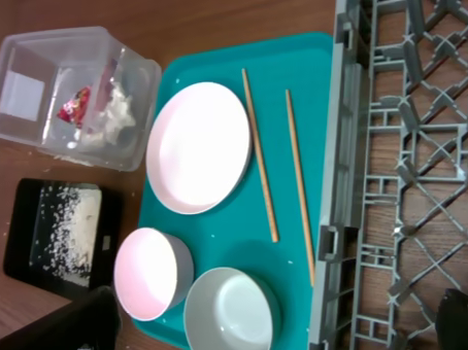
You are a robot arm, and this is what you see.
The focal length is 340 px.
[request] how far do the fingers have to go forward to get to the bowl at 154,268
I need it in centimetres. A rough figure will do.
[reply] 31 centimetres
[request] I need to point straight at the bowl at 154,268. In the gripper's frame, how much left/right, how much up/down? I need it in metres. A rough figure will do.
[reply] left: 0.18 metres and down: 0.23 metres
